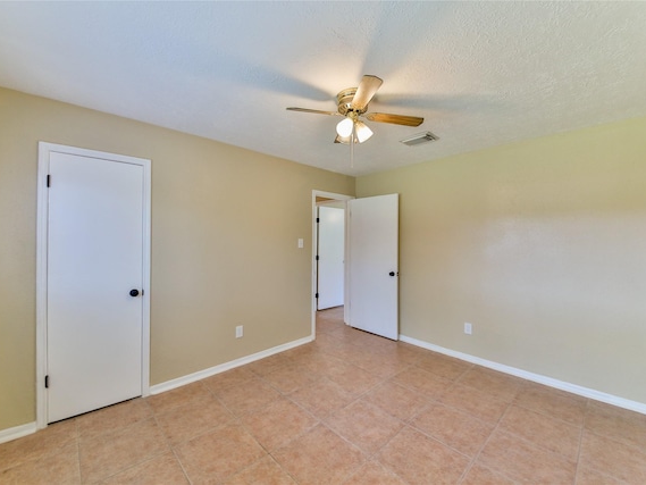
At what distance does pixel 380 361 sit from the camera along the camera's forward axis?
3129 mm

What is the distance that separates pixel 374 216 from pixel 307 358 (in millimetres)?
2103

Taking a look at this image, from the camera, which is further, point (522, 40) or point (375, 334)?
point (375, 334)

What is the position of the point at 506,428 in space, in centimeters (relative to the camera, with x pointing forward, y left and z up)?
(205, -134, -136)

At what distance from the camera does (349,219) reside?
4.32 meters

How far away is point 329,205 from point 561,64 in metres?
4.13

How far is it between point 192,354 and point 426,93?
298cm

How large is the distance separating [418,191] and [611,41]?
2228 mm

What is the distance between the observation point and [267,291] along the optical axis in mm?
3266

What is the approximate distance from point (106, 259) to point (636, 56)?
367cm

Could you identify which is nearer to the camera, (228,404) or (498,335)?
(228,404)

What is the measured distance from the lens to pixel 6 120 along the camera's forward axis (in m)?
1.81

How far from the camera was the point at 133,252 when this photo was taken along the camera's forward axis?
2.28 m

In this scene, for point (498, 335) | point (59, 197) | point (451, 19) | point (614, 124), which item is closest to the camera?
point (451, 19)

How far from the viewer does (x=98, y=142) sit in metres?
2.13

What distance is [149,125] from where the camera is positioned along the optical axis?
2.39 metres

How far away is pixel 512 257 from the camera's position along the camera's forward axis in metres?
2.88

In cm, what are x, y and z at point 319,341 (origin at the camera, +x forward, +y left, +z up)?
(374, 5, -134)

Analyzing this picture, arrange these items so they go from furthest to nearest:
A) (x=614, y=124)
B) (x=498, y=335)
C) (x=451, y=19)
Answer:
(x=498, y=335) → (x=614, y=124) → (x=451, y=19)

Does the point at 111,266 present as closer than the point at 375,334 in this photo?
Yes

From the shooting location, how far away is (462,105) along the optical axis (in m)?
2.08

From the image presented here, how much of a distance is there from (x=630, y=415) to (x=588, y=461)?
2.95 ft

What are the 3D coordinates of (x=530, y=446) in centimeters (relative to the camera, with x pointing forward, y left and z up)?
(187, -138, -136)
